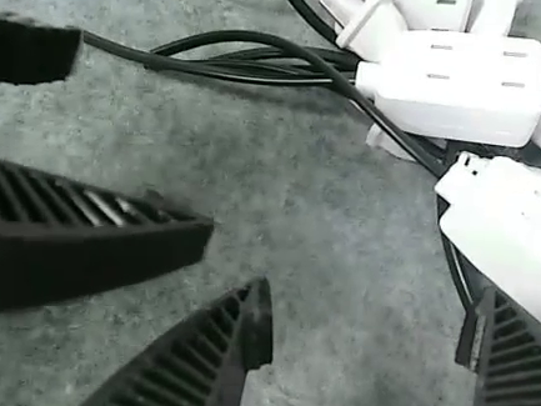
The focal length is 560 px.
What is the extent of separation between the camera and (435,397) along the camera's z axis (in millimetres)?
156

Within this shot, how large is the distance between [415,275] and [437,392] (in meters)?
0.035

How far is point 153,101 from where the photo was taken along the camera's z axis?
21.3 cm

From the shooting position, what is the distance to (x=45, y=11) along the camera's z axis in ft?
0.785

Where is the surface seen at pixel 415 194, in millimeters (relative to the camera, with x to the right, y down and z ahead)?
(48, -3, 185)

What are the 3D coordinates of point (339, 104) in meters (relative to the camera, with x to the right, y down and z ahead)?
(0.025, -0.036, 0.204)

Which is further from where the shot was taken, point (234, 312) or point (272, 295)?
point (272, 295)

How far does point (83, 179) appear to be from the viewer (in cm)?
19.9

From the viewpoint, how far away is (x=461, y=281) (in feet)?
0.548

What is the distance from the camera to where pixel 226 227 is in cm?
18.6

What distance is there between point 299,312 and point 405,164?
0.207 feet

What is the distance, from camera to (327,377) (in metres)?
0.162

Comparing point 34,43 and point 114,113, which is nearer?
point 34,43

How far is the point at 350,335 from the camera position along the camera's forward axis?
0.546ft

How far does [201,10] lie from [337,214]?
0.358 feet

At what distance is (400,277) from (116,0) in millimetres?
164

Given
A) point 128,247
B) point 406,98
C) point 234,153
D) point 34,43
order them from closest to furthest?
point 128,247, point 34,43, point 406,98, point 234,153

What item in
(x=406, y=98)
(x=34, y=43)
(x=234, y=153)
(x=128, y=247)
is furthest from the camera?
(x=234, y=153)

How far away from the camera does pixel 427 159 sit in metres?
0.172

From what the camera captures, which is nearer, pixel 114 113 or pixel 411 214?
pixel 411 214

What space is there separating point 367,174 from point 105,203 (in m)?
0.104

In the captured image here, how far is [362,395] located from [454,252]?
5.1cm

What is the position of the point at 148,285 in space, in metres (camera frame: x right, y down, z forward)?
(-0.038, 0.026, 0.180)
